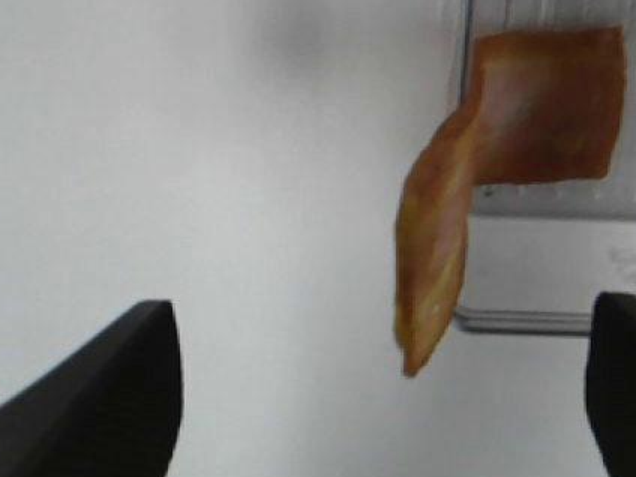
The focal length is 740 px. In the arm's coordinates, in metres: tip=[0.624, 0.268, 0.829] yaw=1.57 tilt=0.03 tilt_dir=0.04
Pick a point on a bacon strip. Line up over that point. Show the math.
Bacon strip: pixel (539, 113)
Going straight down, the gripper lands at: (380, 309)
Offset right in the picture ≈ 0.045 m
Offset up in the picture ≈ 0.009 m
Picture right, in the arm's axes = (cos(yaw), sin(yaw)) = (cos(1.57), sin(1.57)) = (0.001, 1.000)
Picture up, in the arm's axes = (-sin(yaw), cos(yaw)) = (-1.000, 0.001)
Move = offset right · picture right + offset up · picture up = 0.045 · (0.001, 1.000) + 0.009 · (-1.000, 0.001) = (-0.009, 0.045) m
New position = tip + move = (0.624, 0.268) + (-0.009, 0.045) = (0.615, 0.313) m
Length of the move = √((-0.009)² + 0.045²) = 0.046 m
Lined up before the move (within 0.02 m)? 0.046 ≥ 0.02, so no
